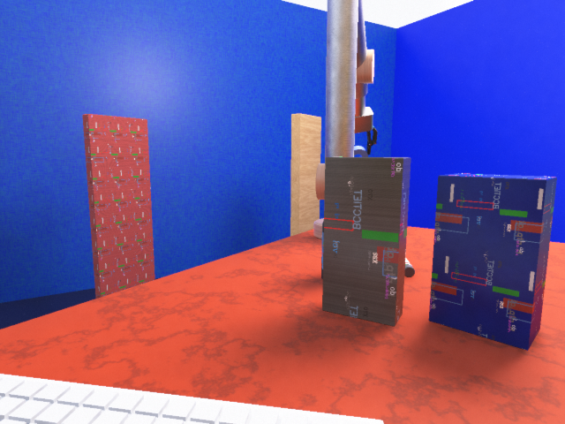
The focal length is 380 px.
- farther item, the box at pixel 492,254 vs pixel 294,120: pixel 294,120
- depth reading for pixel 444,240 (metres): 0.395
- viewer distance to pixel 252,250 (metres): 0.722
